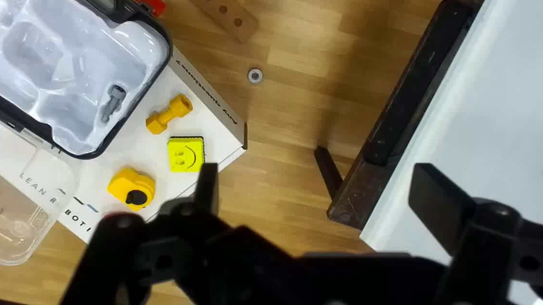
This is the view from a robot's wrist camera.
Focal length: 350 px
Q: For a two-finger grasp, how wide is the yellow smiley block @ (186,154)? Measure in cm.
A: 5.3 cm
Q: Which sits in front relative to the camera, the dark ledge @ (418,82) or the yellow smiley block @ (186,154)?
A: the dark ledge
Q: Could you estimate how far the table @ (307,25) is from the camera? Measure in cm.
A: 57.9 cm
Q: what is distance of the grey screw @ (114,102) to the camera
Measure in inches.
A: 18.9 in
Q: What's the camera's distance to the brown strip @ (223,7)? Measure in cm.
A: 56.7 cm
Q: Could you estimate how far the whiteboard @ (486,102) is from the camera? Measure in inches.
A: 15.5 in
